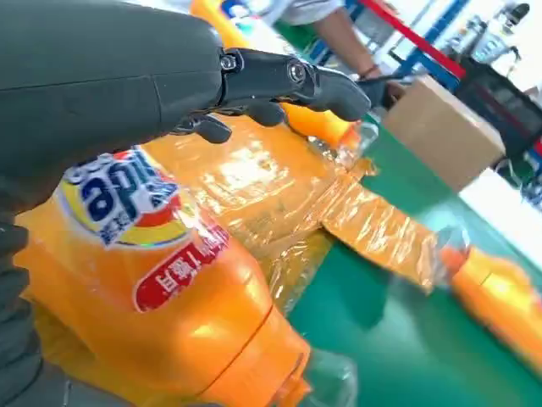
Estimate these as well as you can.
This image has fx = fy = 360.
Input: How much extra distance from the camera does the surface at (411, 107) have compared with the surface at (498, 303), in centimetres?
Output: Around 32.4 centimeters.
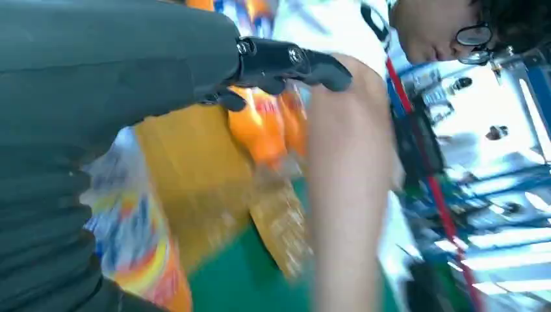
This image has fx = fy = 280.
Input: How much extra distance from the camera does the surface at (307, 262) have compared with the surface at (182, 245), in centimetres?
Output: Around 13.3 centimeters.
